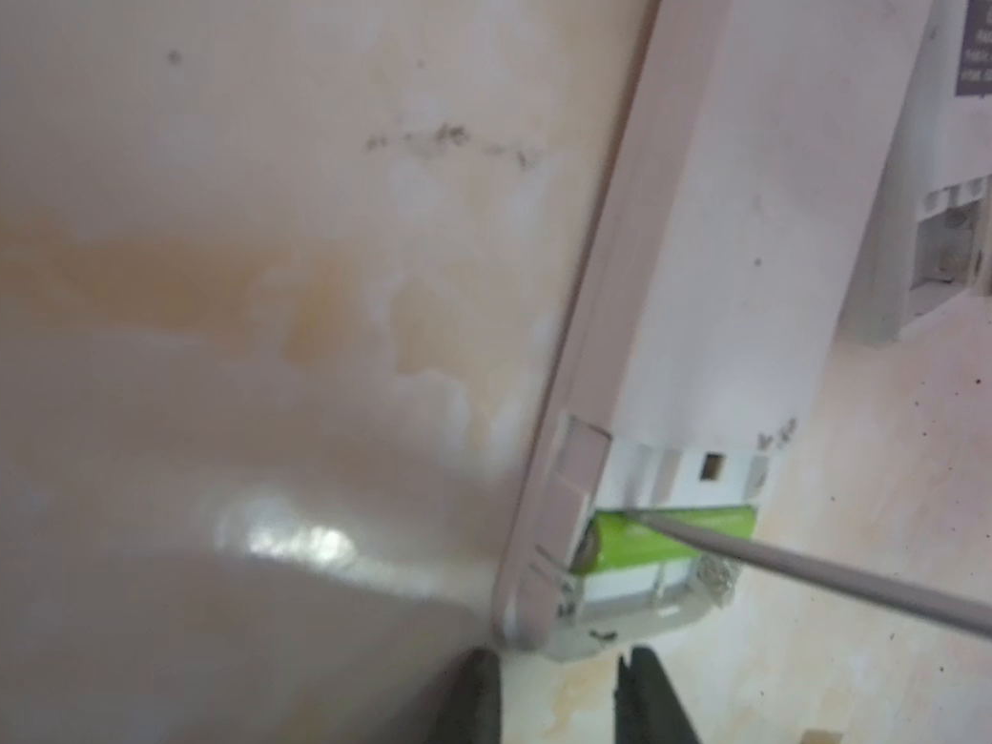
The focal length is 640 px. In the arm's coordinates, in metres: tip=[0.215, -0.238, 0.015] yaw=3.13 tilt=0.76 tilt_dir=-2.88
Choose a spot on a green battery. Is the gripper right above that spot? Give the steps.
Green battery: at (622, 545)
Spot straight below the gripper: (511, 654)
Error right in the image: about 0.010 m
Error up in the image: about 0.019 m
Image right, in the arm's axes = (cos(yaw), sin(yaw)) = (cos(3.13), sin(3.13)) = (-1.000, 0.012)
Image up, in the arm's axes = (-sin(yaw), cos(yaw)) = (-0.012, -1.000)
Move = error right * image right + error up * image up = 0.010 * (-1.000, 0.012) + 0.019 * (-0.012, -1.000) = (-0.010, -0.019) m
Goal = tip + move = (0.215, -0.238) + (-0.010, -0.019) = (0.205, -0.257) m
Length of the move = sqrt((-0.010)^2 + (-0.019)^2) = 0.021 m
Lined up (within 0.02 m)? 0.021 >= 0.02, so no
